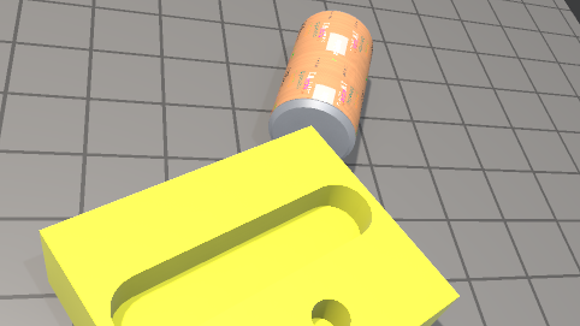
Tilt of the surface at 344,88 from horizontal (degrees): 23
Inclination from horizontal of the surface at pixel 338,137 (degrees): 90
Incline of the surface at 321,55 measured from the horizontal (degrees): 18
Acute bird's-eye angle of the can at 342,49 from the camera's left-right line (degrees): 78
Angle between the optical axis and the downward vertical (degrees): 42
